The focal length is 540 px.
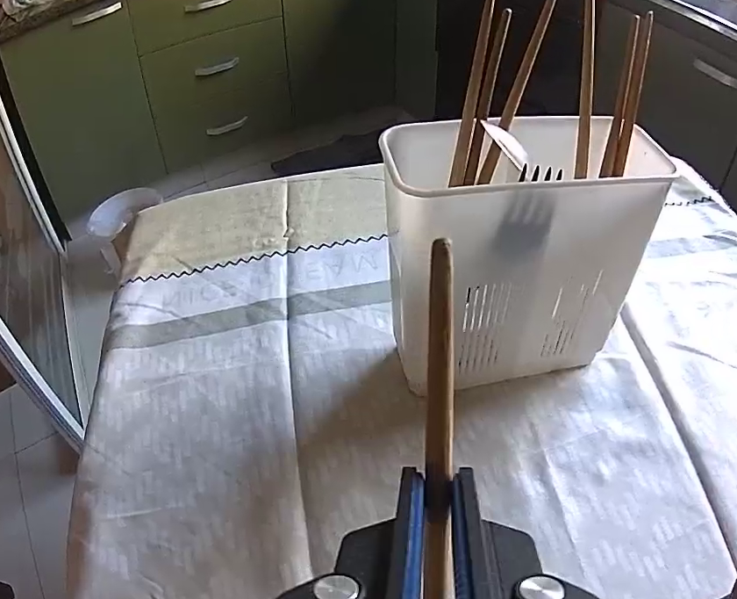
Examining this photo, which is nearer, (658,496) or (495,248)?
(495,248)

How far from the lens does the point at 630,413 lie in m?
0.316

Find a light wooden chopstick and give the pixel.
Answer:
(439,340)

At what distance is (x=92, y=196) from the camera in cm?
164.1

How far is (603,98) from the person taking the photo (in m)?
1.086

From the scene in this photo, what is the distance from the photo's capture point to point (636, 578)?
24.1 centimetres

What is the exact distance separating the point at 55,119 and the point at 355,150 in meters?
1.043

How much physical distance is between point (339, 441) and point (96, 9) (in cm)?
151.9

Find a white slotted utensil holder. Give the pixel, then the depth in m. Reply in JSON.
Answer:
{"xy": [526, 269], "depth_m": 0.263}

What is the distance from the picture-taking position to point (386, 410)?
0.332 meters

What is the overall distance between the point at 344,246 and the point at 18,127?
4.804ft

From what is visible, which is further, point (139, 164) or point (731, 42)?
point (139, 164)

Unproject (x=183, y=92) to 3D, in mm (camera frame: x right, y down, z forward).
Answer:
(-600, -664, 1573)

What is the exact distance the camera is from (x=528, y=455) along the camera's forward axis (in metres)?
0.302

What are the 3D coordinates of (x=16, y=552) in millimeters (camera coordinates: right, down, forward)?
(-826, 535, 938)

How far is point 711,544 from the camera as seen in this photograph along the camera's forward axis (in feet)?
0.810

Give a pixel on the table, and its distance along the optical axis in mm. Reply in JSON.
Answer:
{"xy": [229, 428], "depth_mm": 328}

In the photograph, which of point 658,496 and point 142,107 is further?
point 142,107

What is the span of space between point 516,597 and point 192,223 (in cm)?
46.7

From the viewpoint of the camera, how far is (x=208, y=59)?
153.9cm
